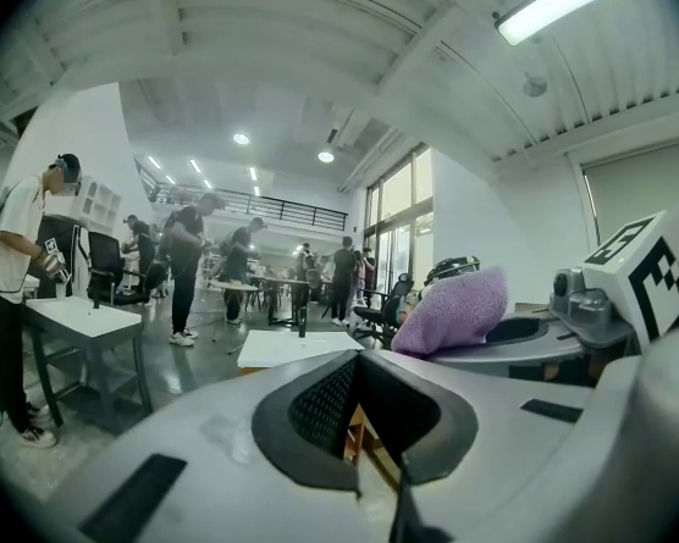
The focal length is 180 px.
(1) the depth at the surface at (312,193)?
Solution: 6.04 m
(2) the depth at the cloth near (456,312)?
Solution: 0.11 m
(3) the depth at the surface at (515,278)?
Solution: 1.65 m
(4) the depth at the surface at (301,194)?
Solution: 5.95 m
(5) the depth at the surface at (232,128)?
Solution: 3.61 m
(6) the depth at the surface at (193,371)?
Solution: 1.13 m
